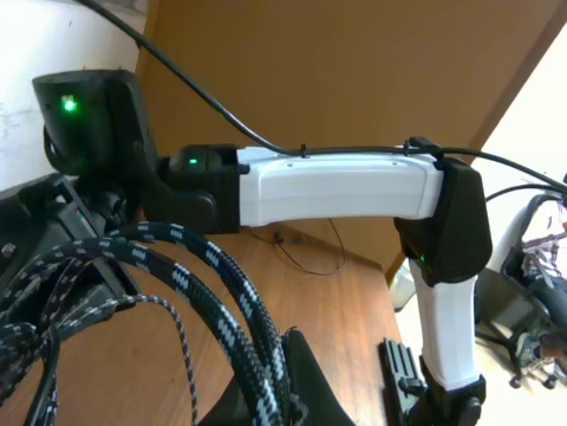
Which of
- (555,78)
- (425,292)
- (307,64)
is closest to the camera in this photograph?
(425,292)

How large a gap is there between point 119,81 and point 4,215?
11.6cm

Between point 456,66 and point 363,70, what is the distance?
0.208m

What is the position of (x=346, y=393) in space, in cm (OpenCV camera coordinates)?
(10.3, 29.4, 62.1)

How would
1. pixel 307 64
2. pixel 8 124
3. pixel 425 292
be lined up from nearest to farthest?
pixel 425 292 < pixel 8 124 < pixel 307 64

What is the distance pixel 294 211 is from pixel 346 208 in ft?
0.156

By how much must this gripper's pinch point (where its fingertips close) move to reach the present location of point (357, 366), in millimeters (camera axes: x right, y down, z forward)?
(133, 242, 592)

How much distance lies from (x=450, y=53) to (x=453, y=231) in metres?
0.656

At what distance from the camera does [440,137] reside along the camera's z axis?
0.924 meters

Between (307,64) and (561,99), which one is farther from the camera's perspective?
(561,99)

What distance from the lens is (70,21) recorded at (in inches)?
25.25

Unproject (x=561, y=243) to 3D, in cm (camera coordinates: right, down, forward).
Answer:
(179.6, 19.5, 243.0)

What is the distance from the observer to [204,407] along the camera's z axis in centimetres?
50.3

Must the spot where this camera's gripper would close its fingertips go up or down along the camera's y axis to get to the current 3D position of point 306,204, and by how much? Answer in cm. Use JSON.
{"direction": "up", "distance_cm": 4.2}

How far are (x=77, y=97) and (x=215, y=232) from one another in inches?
5.56

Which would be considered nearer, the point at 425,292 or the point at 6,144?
the point at 425,292

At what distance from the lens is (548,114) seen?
220.6 cm

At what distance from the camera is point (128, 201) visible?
0.304m

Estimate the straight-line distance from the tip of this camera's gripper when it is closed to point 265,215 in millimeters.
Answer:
239

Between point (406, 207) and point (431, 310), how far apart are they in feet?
0.499

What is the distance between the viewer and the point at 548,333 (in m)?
2.319

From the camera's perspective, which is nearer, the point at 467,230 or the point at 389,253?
the point at 467,230

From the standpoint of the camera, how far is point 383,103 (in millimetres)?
907

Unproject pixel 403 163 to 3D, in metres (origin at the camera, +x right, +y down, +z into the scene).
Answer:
(0.106, -0.043, 0.338)

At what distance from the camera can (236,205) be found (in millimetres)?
317

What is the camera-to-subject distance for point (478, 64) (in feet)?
2.791

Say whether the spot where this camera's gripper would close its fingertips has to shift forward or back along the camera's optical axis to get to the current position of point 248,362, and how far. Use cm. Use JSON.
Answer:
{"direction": "back", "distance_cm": 2.5}
